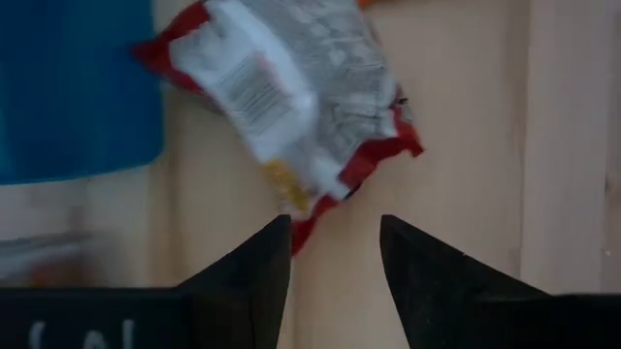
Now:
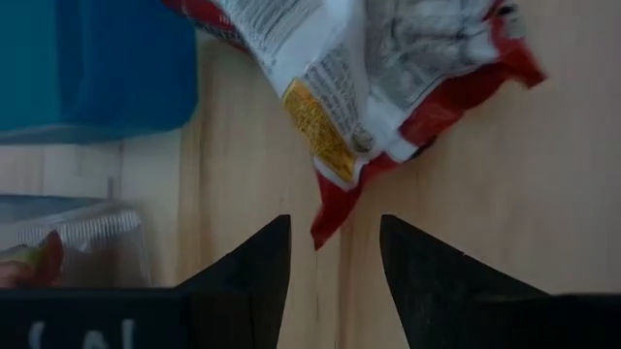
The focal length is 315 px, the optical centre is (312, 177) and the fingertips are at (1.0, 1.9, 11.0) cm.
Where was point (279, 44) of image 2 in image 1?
[263, 129]
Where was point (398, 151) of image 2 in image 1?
[337, 192]
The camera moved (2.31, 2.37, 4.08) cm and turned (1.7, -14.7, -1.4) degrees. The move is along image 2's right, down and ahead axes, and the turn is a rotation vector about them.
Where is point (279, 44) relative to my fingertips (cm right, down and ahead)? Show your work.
Same point in image 1: (263, 129)
Lens distortion: small
With the camera's turn undone = (263, 129) rotated by (-1.7, 14.7, 1.4) degrees = (345, 139)
Shift in y = 139 - 44 = 95 px
Pixels from centre = 139 - 177 = -38 px
Depth = (focal length * move down - pixels from centre * move ahead) / shift = (315 * 2.37 - (-38) * 4.08) / 95 = (746.55 - (-155.04)) / 95 = 901.59 / 95 = 9.5 cm
Right of the camera = (x - centre x) * depth / focal length = (279 - 312) * 9.5 / 315 = -1.0 cm
Down from the camera = (y - centre y) * depth / focal length = (44 - 177) * 9.5 / 315 = -4.0 cm
From the fingertips = (right, down, depth) - fingertips = (-1.0, -4.0, 9.5) - (1.0, 1.9, 11.0) = (-2.0, -5.9, -1.5) cm
Between the fingers? no
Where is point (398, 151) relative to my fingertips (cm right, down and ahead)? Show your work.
Same point in image 1: (337, 192)
Lens distortion: small
With the camera's turn undone = (337, 192) rotated by (-1.7, 14.7, 1.4) degrees = (422, 204)
Shift in y = 204 - 151 = 53 px
Pixels from centre = 204 - 177 = 27 px
Depth = (focal length * move down - pixels from centre * move ahead) / shift = (315 * 2.37 - 27 * 4.08) / 53 = (746.55 - 110.16) / 53 = 636.39 / 53 = 12.0 cm
Right of the camera = (x - centre x) * depth / focal length = (398 - 312) * 12.0 / 315 = 3.3 cm
Down from the camera = (y - centre y) * depth / focal length = (151 - 177) * 12.0 / 315 = -1.0 cm
From the fingertips = (right, down, depth) - fingertips = (3.3, -1.0, 12.0) - (1.0, 1.9, 11.0) = (2.3, -2.9, 1.0) cm
Between the fingers? no
